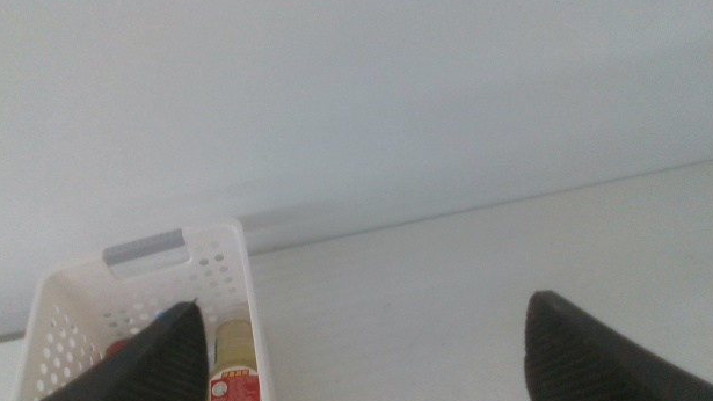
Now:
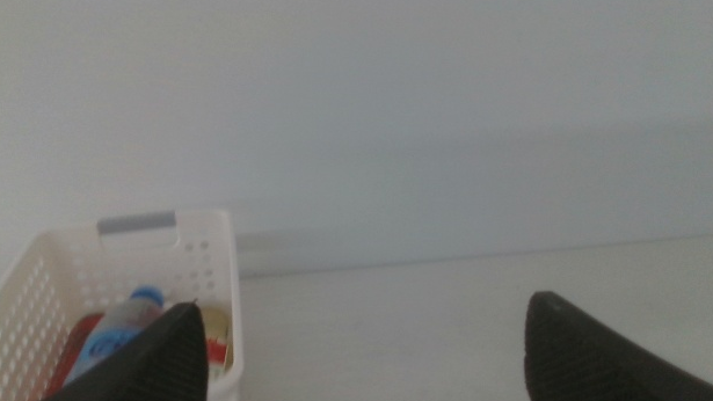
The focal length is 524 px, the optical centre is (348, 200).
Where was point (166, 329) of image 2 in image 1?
on the gripper
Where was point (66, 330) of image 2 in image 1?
[98, 351]
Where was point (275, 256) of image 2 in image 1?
[293, 224]
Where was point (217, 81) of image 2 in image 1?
[200, 68]
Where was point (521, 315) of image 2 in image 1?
[555, 273]
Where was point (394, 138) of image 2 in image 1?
[412, 96]
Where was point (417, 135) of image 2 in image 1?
[438, 89]
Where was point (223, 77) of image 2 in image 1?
[206, 62]
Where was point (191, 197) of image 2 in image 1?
[196, 185]
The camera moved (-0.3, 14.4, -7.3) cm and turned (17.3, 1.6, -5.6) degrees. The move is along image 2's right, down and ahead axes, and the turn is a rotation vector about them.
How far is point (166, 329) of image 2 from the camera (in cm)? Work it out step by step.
Same point in image 1: it moves with the camera, so can't triangulate
Depth by eye ≈ 10.1 cm
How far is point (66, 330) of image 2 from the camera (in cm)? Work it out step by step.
Same point in image 1: (98, 351)
Lens distortion: small
Without the rotation = (98, 351) rotated by (-17.3, -1.6, 5.6) degrees = (18, 517)
Parallax in y = 517 − 330 = 187 px
Pixels from centre = 517 − 200 = 317 px
Depth = (focal length × move down − pixels from centre × move ahead) ÷ parallax = (524 × 14.4 − 317 × (-7.3)) ÷ 187 = (7545.6 − (-2314.1)) ÷ 187 = 9859.7 ÷ 187 = 52.7 cm
